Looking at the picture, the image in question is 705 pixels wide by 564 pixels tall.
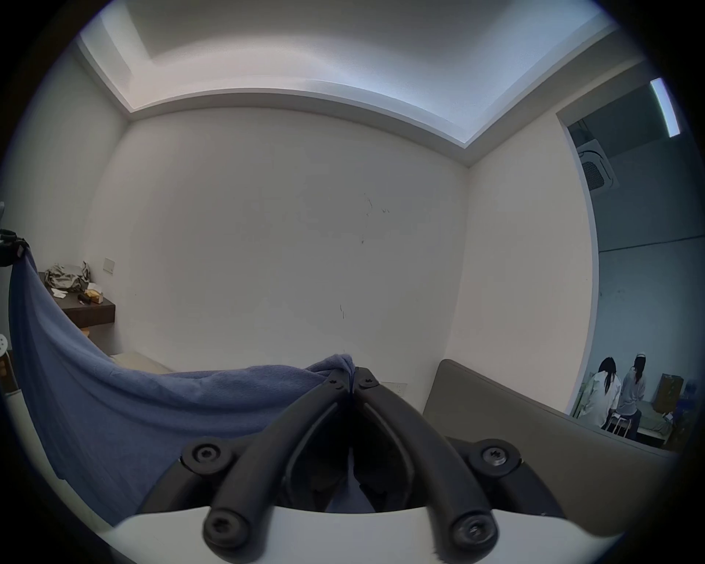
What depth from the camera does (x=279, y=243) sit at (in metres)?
1.032

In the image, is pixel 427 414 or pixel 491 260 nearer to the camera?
pixel 491 260

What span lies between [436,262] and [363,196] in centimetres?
57.0

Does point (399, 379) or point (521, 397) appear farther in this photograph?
point (399, 379)

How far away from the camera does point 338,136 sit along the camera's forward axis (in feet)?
3.609

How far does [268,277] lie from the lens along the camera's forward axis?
40.06 inches

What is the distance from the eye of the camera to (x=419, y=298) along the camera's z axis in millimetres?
1140

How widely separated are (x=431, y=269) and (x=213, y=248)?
1.242 meters

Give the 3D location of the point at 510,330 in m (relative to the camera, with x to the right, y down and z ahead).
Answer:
(0.699, 0.214, 0.737)

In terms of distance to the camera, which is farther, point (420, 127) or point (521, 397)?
point (420, 127)

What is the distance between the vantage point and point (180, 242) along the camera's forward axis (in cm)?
93.7

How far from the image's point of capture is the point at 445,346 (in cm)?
115.6

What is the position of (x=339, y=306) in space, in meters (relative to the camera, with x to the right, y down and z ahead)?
(-0.066, 0.124, 1.070)

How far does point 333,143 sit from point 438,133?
2.257 ft

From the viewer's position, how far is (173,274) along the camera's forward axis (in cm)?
92.4

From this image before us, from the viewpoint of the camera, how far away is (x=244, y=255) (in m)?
1.000

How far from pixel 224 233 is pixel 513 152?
1.713 m

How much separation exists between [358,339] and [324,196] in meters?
0.797

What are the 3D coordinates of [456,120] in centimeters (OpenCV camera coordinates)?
(74.9, -116.2, 107.3)

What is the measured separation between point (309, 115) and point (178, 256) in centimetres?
121.5

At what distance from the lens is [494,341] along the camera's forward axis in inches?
31.87
